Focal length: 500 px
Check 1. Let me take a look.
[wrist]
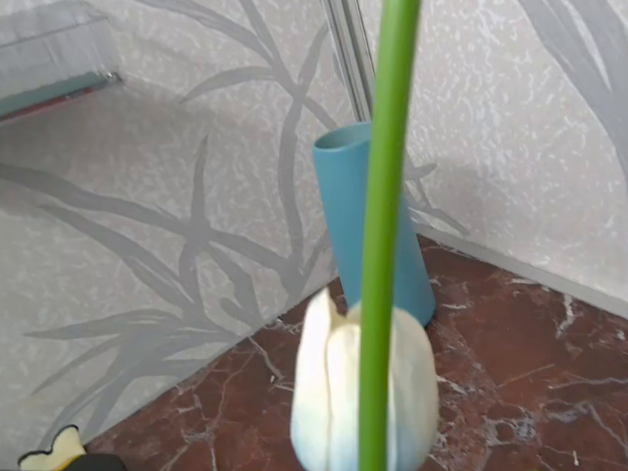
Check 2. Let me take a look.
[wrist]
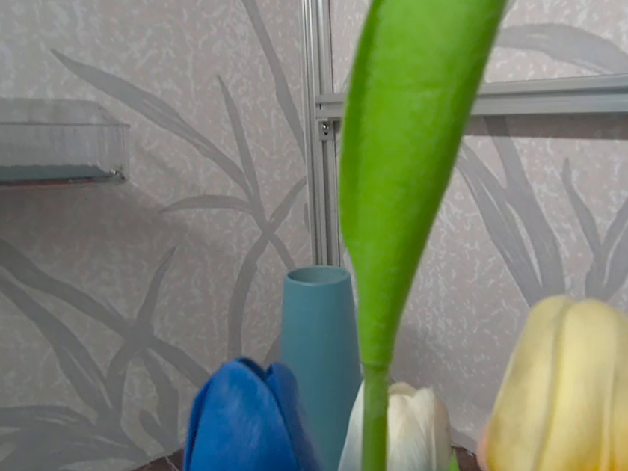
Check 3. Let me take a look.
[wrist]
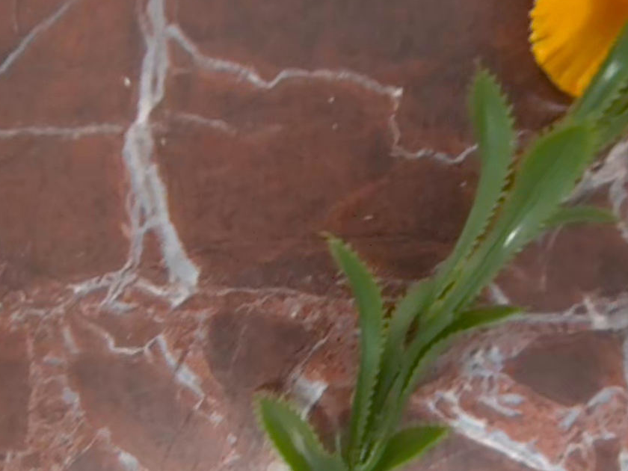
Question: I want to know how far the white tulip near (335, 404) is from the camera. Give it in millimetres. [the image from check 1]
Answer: I'd say 112 mm.

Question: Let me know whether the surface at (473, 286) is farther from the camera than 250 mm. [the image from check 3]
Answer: No

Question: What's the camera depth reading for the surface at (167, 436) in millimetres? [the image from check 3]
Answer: Approximately 133 mm.

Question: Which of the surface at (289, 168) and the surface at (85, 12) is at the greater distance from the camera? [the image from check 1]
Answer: The more distant is the surface at (289, 168).

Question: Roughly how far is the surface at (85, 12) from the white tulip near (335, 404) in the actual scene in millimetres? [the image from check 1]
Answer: I'd say 568 mm.

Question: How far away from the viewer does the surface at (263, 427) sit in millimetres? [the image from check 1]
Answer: About 519 mm.

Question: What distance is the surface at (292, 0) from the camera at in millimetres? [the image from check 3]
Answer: I'd say 127 mm.

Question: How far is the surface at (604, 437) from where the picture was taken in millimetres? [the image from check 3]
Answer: Around 122 mm.

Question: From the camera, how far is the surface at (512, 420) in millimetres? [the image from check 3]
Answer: Estimated at 124 mm.

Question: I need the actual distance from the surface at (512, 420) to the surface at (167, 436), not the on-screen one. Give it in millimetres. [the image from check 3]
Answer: Estimated: 89 mm.

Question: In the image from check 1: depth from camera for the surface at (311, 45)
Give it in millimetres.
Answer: Maybe 700 mm.

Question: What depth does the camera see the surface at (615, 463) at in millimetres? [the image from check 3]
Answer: Approximately 122 mm.

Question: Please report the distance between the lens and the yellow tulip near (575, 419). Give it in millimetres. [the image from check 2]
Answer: 89 mm, roughly.

